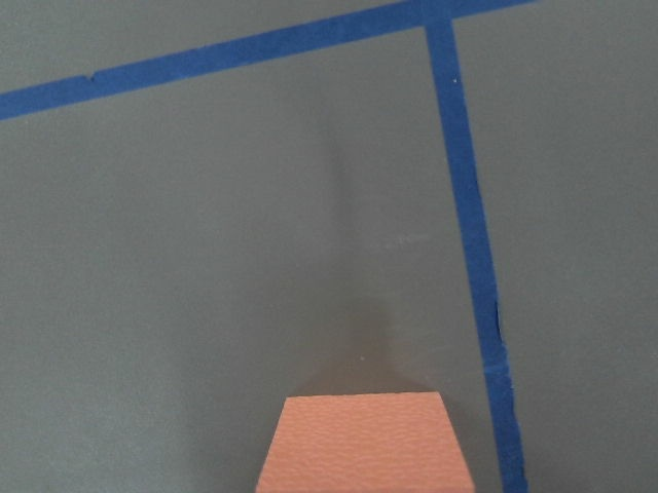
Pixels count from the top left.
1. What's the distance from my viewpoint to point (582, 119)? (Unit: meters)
0.173m
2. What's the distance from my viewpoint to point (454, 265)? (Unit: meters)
0.183m
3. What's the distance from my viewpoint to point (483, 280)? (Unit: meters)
0.182m
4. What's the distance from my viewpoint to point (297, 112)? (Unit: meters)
0.180m
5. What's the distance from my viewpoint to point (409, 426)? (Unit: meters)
0.161m
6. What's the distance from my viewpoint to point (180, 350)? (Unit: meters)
0.195m
